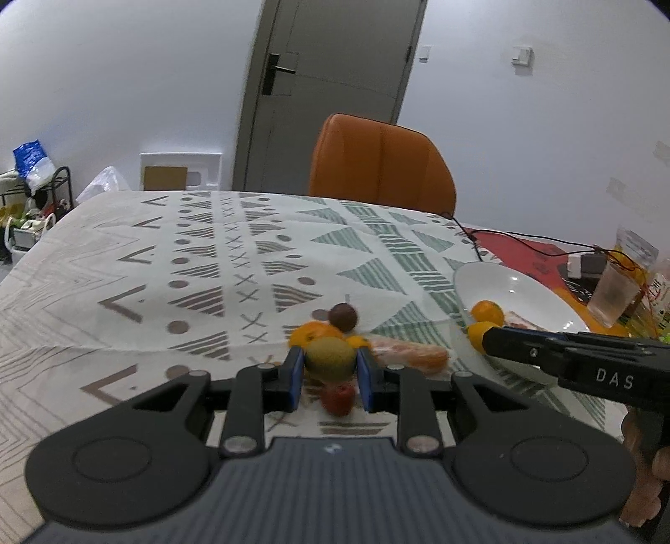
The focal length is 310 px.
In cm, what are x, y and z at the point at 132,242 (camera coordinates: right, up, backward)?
(-23.3, 4.3, -30.8)

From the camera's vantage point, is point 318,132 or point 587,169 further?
point 318,132

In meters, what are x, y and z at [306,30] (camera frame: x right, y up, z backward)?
(-0.133, 1.289, -1.229)

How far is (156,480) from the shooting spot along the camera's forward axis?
0.140 ft

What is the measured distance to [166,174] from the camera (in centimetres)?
139.5

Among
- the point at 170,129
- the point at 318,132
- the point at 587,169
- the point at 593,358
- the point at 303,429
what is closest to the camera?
the point at 593,358

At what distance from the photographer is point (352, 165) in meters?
0.764

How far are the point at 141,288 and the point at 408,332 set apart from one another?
24.9 centimetres

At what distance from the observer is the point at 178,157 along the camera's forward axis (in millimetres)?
1395

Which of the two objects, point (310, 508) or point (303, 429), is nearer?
point (310, 508)

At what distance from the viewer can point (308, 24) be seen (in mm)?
1211

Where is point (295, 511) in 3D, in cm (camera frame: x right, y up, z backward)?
(-0.6, -3.9, -4.1)

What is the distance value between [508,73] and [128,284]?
135.6cm

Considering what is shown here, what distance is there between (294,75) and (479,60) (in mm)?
922

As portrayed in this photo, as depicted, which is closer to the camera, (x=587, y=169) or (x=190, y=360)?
(x=190, y=360)

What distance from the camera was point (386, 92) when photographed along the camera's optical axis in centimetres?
154.5

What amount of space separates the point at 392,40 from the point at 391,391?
1.911 meters

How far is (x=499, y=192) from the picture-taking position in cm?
103.2

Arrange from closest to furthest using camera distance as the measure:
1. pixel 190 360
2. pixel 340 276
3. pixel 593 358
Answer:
pixel 593 358 < pixel 190 360 < pixel 340 276

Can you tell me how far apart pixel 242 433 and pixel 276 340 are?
18.0 centimetres

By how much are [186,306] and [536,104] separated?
119.6 cm

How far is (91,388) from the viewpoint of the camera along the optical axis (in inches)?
6.06

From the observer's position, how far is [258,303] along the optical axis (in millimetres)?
271
